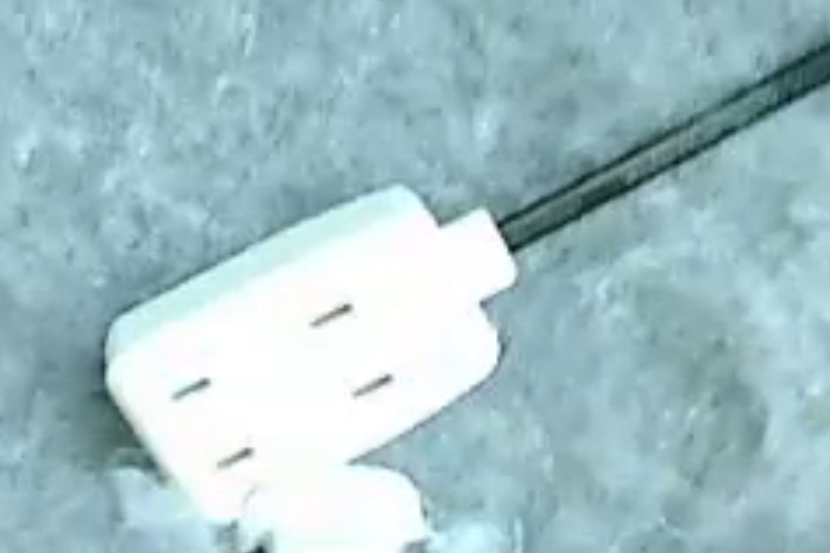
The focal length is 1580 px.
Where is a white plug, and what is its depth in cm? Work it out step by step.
Location: (327, 341)
Edge pixels: (142, 438), (505, 248)
Apparent size = √((505 − 142)² + (438 − 248)²) = 410 px
Real size ≈ 5.8 cm
Depth = focal length × real size / apparent size = 1580 × 5.8 / 410 = 22.4 cm
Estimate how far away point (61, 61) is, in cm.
21.4
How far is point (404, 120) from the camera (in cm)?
22.2
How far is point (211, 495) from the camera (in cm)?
21.7
